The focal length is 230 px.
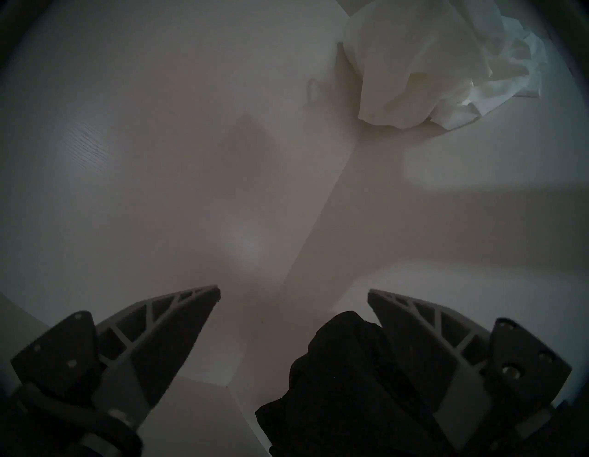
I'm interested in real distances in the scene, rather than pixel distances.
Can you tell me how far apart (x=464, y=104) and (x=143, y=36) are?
0.562m

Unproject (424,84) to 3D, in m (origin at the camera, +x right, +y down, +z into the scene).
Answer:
(0.238, -0.257, 0.358)

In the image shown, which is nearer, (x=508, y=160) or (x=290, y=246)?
(x=508, y=160)

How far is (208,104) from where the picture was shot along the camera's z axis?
14.41 inches

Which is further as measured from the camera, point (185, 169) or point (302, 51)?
point (302, 51)

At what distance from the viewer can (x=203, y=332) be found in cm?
39.0

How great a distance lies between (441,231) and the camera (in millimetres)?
299

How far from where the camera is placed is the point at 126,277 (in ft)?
1.034

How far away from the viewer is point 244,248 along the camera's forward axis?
0.426m

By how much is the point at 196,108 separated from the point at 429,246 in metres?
0.426

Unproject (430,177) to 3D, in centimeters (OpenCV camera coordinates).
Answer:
(23.4, -8.5, 35.9)

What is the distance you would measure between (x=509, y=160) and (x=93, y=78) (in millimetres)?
629

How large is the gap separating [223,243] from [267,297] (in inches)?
5.95

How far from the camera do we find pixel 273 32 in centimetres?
42.2

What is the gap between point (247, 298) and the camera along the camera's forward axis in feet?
1.436

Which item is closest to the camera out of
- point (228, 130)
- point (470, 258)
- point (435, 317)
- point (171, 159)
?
point (435, 317)

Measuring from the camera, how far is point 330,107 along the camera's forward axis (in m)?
0.521
